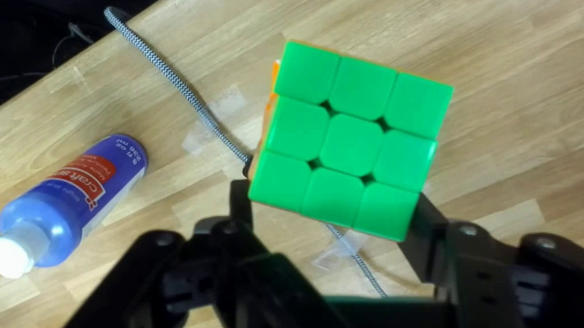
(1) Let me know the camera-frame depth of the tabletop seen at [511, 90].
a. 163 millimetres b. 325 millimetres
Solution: b
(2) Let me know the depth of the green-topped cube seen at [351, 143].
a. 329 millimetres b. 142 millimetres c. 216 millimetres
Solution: b
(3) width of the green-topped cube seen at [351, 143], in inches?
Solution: 0.7 inches
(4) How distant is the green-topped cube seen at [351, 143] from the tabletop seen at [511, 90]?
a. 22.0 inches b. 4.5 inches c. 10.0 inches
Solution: c
